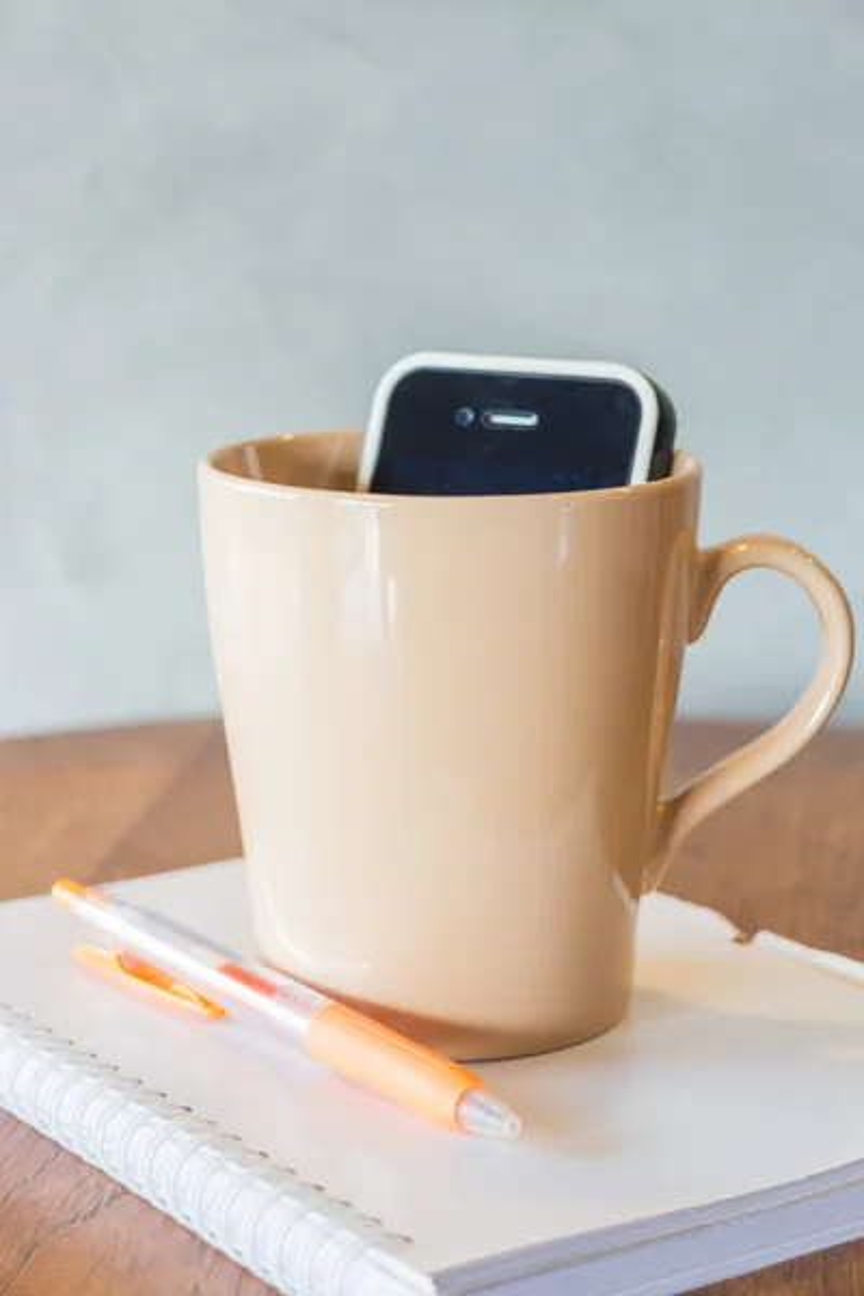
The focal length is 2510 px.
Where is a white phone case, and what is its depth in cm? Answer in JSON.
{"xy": [510, 368], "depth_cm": 49.6}
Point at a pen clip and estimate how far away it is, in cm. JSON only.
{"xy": [147, 979], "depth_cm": 49.3}
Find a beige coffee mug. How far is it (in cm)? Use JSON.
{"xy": [467, 731], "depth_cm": 44.8}
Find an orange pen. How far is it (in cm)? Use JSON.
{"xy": [294, 1014], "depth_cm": 46.2}
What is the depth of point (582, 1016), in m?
0.472
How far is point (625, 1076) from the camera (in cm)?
45.7
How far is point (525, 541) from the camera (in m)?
0.438
